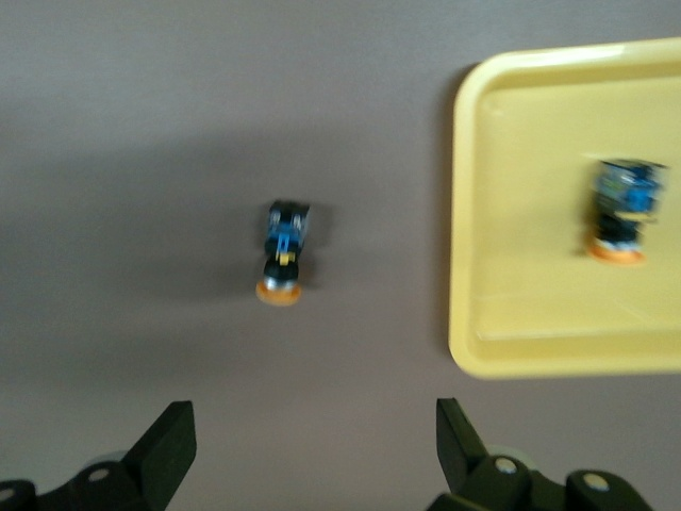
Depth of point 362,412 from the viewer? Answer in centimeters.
Close to 42.5 centimeters.
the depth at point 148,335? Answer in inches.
It's about 15.8 inches away.
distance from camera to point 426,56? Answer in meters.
About 0.302 meters.
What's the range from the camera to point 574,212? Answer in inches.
About 13.4 inches.
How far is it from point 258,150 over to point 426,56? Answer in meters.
My estimate is 0.147 meters.
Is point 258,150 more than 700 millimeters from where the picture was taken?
No.
